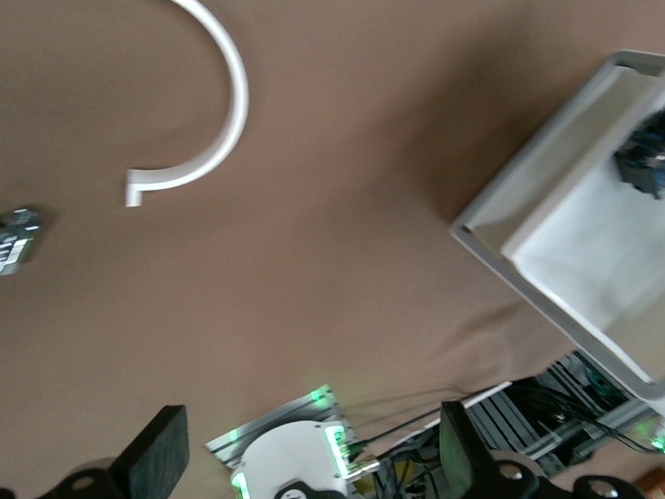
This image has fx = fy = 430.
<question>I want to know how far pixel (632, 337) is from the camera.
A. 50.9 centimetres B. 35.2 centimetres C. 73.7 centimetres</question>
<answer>B.</answer>
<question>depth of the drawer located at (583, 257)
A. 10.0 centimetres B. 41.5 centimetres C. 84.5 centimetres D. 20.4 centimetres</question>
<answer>B.</answer>
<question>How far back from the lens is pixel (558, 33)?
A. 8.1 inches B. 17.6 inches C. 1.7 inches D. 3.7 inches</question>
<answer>B.</answer>
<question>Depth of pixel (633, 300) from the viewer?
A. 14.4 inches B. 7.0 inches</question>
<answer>A.</answer>
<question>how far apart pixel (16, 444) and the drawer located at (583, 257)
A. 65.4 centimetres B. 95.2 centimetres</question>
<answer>A.</answer>
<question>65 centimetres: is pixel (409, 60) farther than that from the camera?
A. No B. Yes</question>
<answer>A.</answer>
